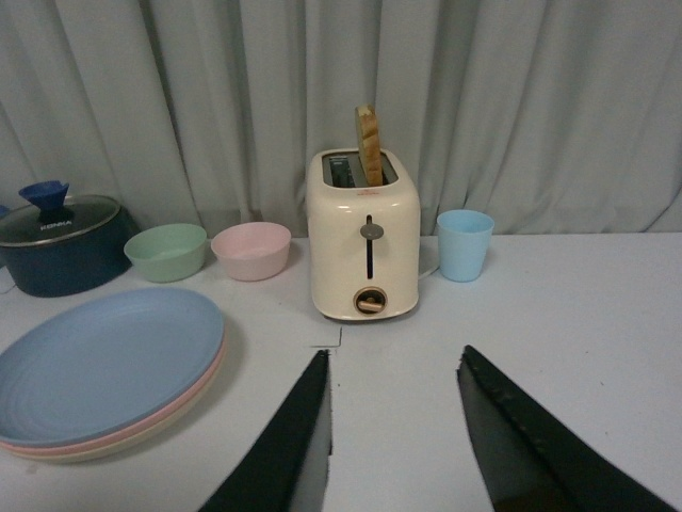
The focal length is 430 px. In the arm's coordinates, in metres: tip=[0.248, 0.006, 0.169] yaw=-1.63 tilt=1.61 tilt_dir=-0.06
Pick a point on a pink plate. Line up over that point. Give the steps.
Pink plate: pixel (188, 394)
Where the gripper would land: below the image
Gap right in the image ≈ -0.154 m
Gap up in the image ≈ 0.201 m
Image right, in the arm's axes = (cos(yaw), sin(yaw)) = (cos(-1.63), sin(-1.63)) = (-0.059, -0.998)
Image up, in the arm's axes = (-sin(yaw), cos(yaw)) = (0.998, -0.059)
Move = gap right × image right + gap up × image up = -0.154 × (-0.059, -0.998) + 0.201 × (0.998, -0.059) = (0.210, 0.142) m
Target = tip + move = (0.248, 0.006) + (0.210, 0.142) = (0.458, 0.148) m
Length of the move = √(0.210² + 0.142²) = 0.254 m
Lined up to begin with (within 0.02 m)? 0.254 ≥ 0.02, so no
